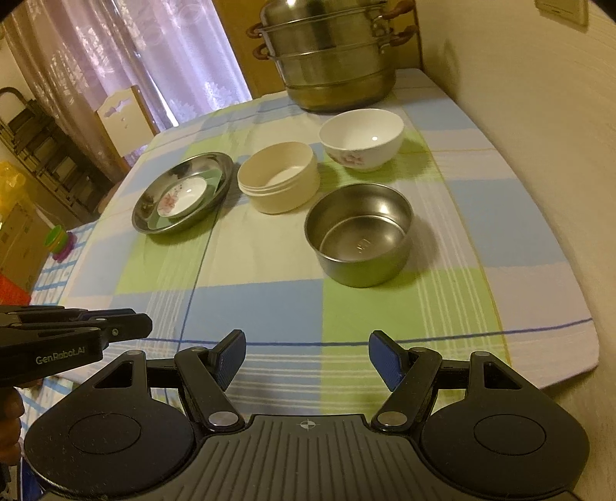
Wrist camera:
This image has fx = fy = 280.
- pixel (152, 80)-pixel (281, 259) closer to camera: pixel (281, 259)
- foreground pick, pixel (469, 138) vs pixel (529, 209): pixel (529, 209)
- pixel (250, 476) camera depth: 4 cm
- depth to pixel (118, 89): 135 cm
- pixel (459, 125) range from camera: 43 cm
